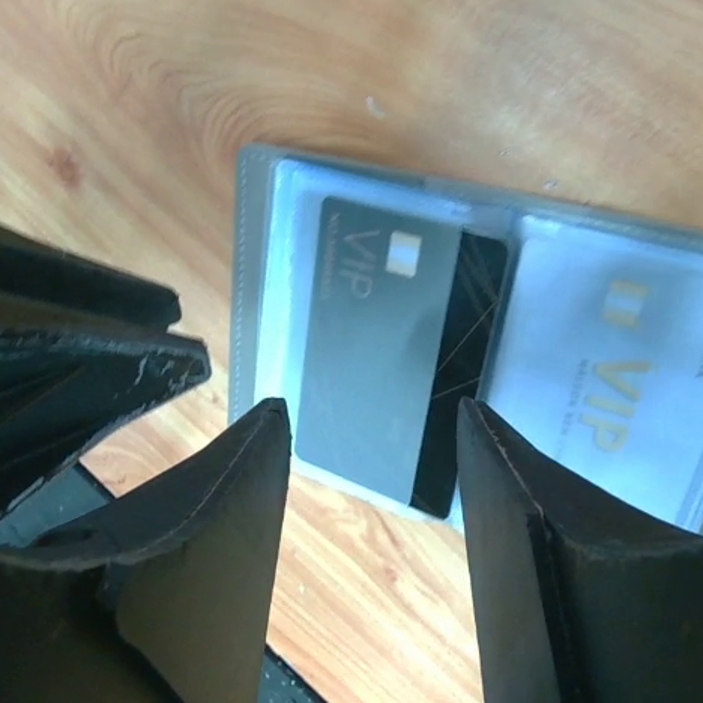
Prompt: With left and right reversed by mistake, which of the dark credit card at pixel <380, 343> or the pale credit card at pixel <628, 374> would be picked as 'the one on the right'?
Response: the dark credit card

Prompt: Which way, left or right, would I slide the gripper in a photo edit to move it toward the pale credit card at pixel <628, 374>?
Response: right

